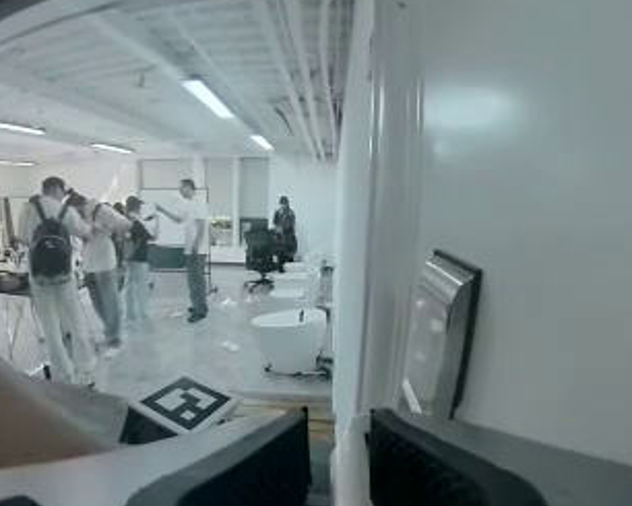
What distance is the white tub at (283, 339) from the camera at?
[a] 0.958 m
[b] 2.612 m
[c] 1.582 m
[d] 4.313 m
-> b
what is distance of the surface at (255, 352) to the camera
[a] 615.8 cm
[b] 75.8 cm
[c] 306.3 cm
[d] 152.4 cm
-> c
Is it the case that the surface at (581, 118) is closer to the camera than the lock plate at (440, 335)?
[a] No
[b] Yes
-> b
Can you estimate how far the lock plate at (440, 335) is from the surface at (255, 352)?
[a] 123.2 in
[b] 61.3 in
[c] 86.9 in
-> a
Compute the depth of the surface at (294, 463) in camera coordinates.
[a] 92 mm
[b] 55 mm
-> a
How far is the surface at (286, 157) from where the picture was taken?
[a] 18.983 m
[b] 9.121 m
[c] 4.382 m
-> c
